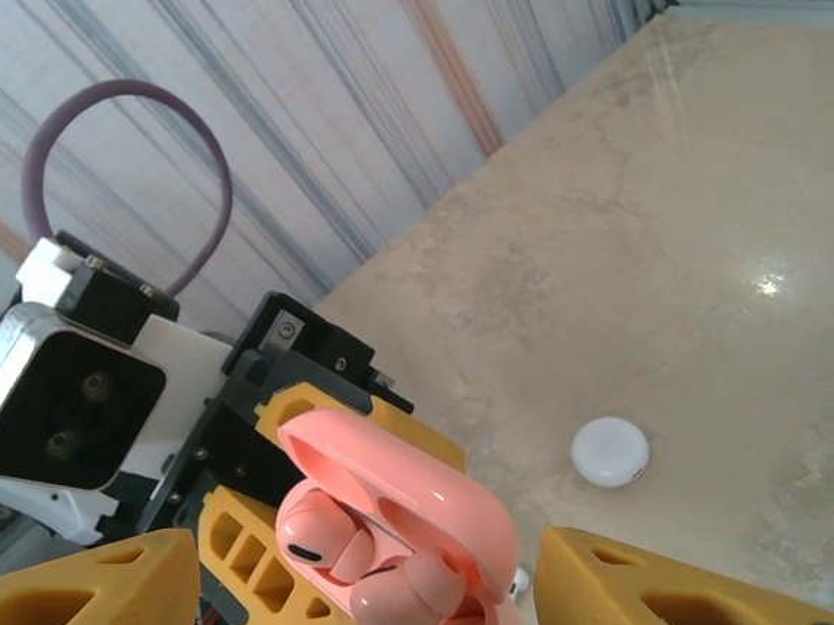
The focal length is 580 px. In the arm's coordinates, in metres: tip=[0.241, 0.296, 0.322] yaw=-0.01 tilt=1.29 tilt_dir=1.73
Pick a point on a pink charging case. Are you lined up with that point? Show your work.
Pink charging case: pixel (414, 503)
Spot straight below the gripper: (417, 591)
Offset right in the picture ≈ 0.006 m
Offset up in the picture ≈ 0.011 m
Picture right, in the arm's axes = (cos(yaw), sin(yaw)) = (cos(-0.01), sin(-0.01)) = (1.000, -0.010)
Picture up, in the arm's axes = (-sin(yaw), cos(yaw)) = (0.010, 1.000)
Move = offset right * picture right + offset up * picture up = 0.006 * (1.000, -0.010) + 0.011 * (0.010, 1.000) = (0.006, 0.011) m
Target = tip + move = (0.241, 0.296) + (0.006, 0.011) = (0.247, 0.307) m
Length of the move = sqrt(0.006^2 + 0.011^2) = 0.013 m
Lined up (within 0.02 m)? 0.013 < 0.02, so yes
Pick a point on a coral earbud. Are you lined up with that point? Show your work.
Coral earbud: pixel (403, 605)
Spot straight below the gripper: (417, 591)
Offset right in the picture ≈ -0.003 m
Offset up in the picture ≈ -0.002 m
Picture right, in the arm's axes = (cos(yaw), sin(yaw)) = (cos(-0.01), sin(-0.01)) = (1.000, -0.010)
Picture up, in the arm's axes = (-sin(yaw), cos(yaw)) = (0.010, 1.000)
Move = offset right * picture right + offset up * picture up = -0.003 * (1.000, -0.010) + (-0.002) * (0.010, 1.000) = (-0.003, -0.002) m
Target = tip + move = (0.241, 0.296) + (-0.003, -0.002) = (0.238, 0.294) m
Length of the move = sqrt((-0.003)^2 + (-0.002)^2) = 0.004 m
Lined up (within 0.02 m)? 0.004 < 0.02, so yes
